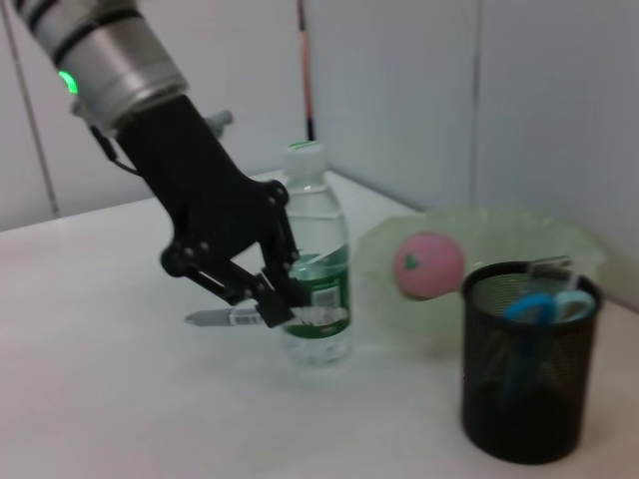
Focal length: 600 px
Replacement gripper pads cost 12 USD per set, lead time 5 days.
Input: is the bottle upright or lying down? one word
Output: Upright
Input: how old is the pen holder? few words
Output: Can't tell from the photo.
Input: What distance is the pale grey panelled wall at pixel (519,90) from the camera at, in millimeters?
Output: 597 mm
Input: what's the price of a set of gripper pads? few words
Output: 12 USD per set
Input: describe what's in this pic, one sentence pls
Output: A robot arm with a black gripper holds a marker over a white table, with a clear bottle, a pale green bowl with a pink round object, and a black mesh pen holder nearby.
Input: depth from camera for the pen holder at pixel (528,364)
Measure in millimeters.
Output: 357 mm
